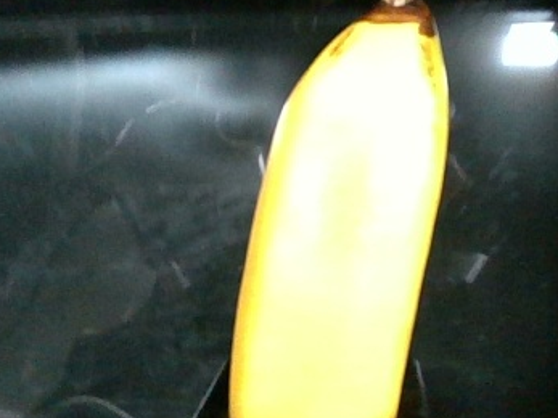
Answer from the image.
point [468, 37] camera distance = 16 cm
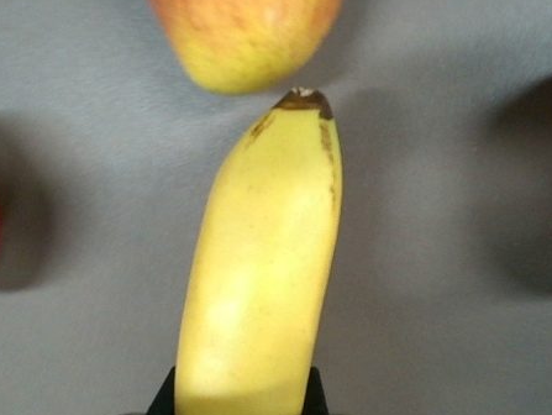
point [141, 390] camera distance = 20 cm
